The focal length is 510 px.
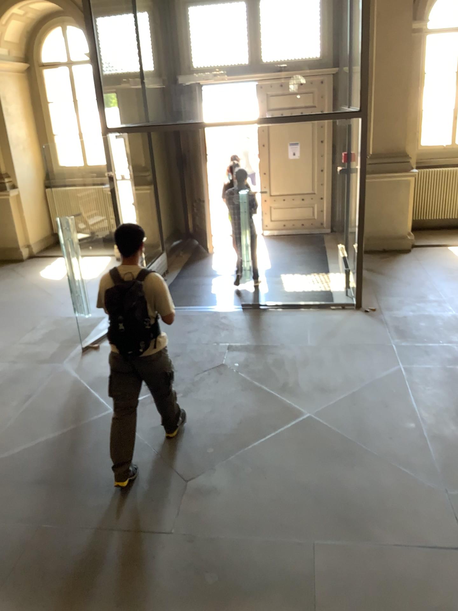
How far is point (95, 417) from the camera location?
15.0 feet

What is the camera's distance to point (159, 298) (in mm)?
3488

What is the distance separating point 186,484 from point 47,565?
1.02m

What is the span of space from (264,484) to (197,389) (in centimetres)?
154

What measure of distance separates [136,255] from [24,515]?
75.7 inches

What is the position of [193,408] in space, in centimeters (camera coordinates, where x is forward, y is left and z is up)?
(464, 32, -99)

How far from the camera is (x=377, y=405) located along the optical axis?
441 cm

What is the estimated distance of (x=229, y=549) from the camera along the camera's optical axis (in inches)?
122

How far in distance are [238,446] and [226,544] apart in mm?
970

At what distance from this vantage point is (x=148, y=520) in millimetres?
3361

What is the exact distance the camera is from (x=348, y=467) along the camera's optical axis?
3.72 m

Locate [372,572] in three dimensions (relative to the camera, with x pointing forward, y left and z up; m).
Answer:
(2.88, -0.81, -1.54)

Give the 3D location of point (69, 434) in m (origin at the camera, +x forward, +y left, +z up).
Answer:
(4.32, 1.34, -1.15)

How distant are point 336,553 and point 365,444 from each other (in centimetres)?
110

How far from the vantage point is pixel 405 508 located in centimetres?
332

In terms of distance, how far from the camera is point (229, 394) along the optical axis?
484 centimetres

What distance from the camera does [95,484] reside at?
12.2 feet
